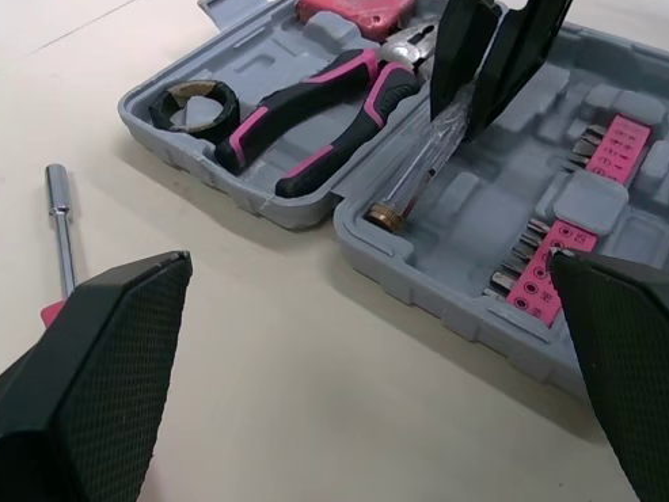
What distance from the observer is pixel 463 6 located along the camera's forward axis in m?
0.205

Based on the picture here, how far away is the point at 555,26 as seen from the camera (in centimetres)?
20.3

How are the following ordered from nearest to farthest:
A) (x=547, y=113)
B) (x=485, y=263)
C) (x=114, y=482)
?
(x=114, y=482)
(x=485, y=263)
(x=547, y=113)

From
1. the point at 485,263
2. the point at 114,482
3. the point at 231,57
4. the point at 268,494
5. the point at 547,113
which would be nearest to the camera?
the point at 114,482

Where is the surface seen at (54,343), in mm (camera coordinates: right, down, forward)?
(-34, 11, 65)

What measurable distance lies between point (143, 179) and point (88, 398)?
0.204 metres

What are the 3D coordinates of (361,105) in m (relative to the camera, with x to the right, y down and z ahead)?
(0.013, -0.069, 0.249)

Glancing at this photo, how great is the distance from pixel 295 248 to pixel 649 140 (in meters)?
0.164

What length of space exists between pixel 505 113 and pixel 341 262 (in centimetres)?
10.5

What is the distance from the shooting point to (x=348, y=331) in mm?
193

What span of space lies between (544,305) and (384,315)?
5.5 cm

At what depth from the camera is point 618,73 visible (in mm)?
267

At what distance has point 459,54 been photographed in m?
0.213

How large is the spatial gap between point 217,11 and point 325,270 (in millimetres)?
178

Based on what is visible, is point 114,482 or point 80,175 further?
point 80,175

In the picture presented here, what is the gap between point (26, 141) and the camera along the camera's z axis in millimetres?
275

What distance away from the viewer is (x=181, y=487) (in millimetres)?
164

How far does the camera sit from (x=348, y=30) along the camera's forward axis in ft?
0.969

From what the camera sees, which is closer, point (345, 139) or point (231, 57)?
point (345, 139)

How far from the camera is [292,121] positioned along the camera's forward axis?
252 millimetres

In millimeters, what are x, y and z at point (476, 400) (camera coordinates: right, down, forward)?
(46, 48, 174)

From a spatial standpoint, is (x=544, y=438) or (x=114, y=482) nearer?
(x=114, y=482)

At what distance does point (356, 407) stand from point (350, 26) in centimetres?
21.5
